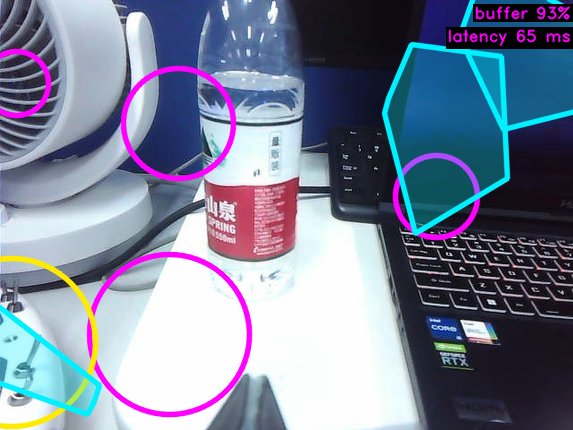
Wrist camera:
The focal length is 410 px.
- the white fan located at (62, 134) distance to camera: 33.0 cm.
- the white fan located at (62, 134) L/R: Left.
